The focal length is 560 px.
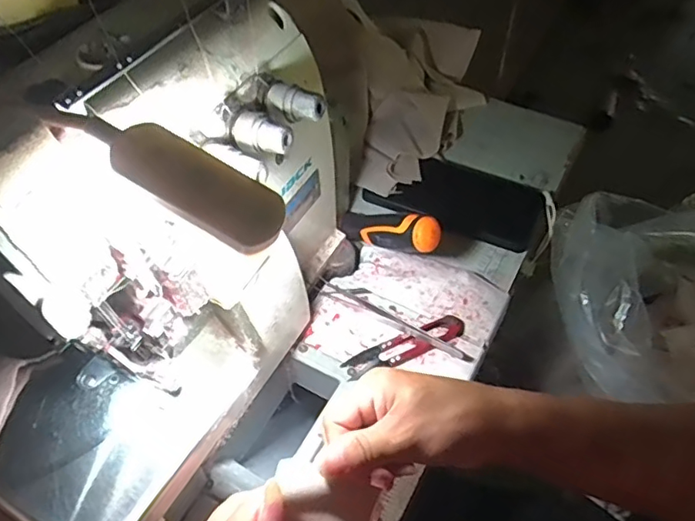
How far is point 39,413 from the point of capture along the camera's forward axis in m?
0.305

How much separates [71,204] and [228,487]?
225 mm

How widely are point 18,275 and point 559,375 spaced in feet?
1.833

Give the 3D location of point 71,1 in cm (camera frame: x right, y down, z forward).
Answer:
(-17.4, -16.3, 36.6)

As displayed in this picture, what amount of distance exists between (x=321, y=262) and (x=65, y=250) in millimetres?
258

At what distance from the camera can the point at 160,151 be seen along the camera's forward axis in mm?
240

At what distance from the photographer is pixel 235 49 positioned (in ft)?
1.081

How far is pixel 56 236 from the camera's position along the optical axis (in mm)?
256

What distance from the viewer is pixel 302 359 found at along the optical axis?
44.6 cm

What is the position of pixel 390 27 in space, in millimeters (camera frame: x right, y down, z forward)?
(48, -256, 636)

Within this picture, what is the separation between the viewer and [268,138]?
1.059 ft

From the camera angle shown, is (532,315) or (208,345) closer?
(208,345)

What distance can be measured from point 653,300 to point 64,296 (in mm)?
587

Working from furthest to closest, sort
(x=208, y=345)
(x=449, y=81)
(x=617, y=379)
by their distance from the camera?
(x=449, y=81), (x=617, y=379), (x=208, y=345)

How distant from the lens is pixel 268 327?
392 mm

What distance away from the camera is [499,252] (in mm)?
522

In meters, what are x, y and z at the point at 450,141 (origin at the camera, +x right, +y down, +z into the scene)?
(0.110, -0.125, 0.607)

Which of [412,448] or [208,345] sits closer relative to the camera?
[412,448]

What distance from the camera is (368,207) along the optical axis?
55.3 centimetres

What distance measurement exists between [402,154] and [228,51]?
0.896 ft

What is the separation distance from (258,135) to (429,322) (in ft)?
0.743

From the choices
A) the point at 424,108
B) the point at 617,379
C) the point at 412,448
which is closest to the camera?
the point at 412,448

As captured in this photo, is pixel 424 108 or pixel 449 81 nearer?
pixel 424 108
